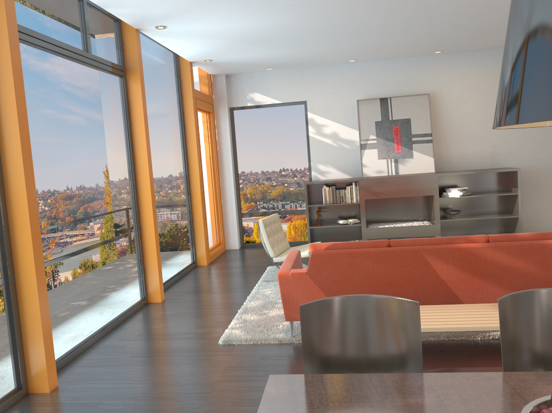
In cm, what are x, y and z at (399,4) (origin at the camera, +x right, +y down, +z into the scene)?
(134, -219, 528)

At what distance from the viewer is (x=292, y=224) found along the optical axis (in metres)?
8.97

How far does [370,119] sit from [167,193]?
3.72 m

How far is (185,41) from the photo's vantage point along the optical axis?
616 cm

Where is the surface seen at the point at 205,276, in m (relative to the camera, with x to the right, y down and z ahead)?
(-1.00, 0.99, 6.95)

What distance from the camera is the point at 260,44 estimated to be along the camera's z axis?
6.65m

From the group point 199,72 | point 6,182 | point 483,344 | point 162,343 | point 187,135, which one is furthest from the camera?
point 199,72

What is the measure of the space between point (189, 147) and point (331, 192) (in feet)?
7.92

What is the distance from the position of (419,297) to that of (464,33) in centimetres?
453

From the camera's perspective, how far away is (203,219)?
7648 mm

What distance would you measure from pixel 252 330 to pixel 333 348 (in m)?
2.52

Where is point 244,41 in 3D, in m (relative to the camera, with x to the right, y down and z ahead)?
(-0.41, -2.17, 6.37)

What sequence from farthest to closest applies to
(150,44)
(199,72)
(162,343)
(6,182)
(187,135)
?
(199,72)
(187,135)
(150,44)
(162,343)
(6,182)

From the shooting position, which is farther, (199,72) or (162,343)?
(199,72)

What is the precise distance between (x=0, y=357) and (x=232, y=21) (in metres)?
3.99

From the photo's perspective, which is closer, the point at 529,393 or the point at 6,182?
the point at 529,393

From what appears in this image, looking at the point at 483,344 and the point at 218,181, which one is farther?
the point at 218,181

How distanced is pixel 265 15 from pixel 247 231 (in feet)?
15.0

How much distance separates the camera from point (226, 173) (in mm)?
8819

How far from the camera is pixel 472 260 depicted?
12.5ft

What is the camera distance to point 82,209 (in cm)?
451

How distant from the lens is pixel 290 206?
8.93m

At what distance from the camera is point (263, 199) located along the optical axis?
8988 mm
